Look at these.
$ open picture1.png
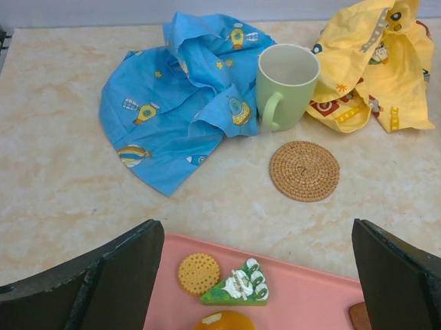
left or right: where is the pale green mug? Right.
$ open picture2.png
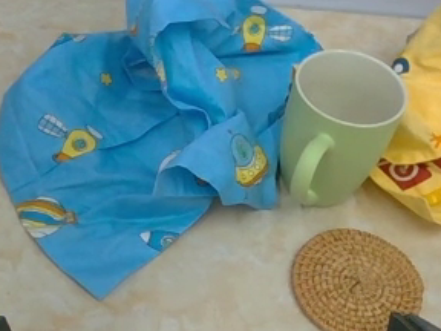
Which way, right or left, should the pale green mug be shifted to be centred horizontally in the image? Left.
